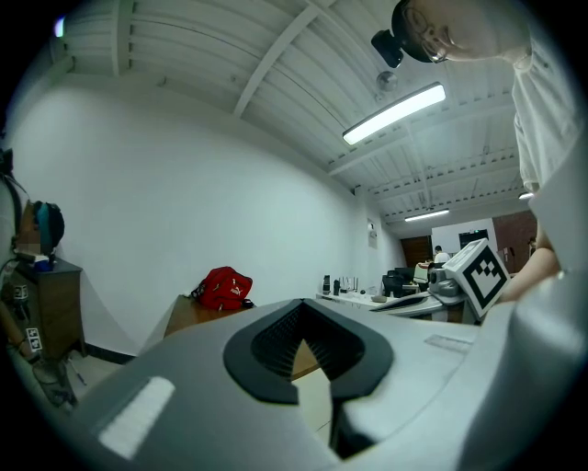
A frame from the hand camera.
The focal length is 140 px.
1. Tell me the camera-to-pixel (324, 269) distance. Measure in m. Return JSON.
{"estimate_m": 1.9}
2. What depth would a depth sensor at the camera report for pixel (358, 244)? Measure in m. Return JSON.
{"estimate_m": 2.6}
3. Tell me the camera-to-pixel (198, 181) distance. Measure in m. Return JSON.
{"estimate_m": 1.0}
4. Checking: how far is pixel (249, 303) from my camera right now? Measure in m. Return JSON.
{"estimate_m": 1.0}
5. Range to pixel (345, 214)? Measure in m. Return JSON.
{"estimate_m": 2.6}
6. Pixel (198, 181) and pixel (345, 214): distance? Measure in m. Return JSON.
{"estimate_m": 2.4}
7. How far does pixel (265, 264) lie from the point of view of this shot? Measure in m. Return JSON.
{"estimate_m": 1.4}
